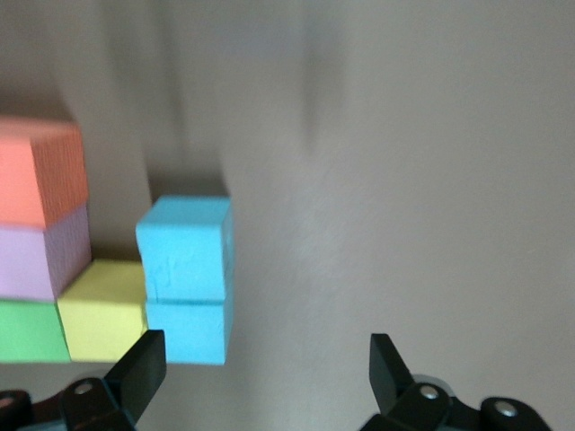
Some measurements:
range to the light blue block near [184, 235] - 23 cm
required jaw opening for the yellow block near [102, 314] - 6 cm
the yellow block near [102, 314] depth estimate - 26 cm
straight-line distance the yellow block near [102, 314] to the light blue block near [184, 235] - 10 cm
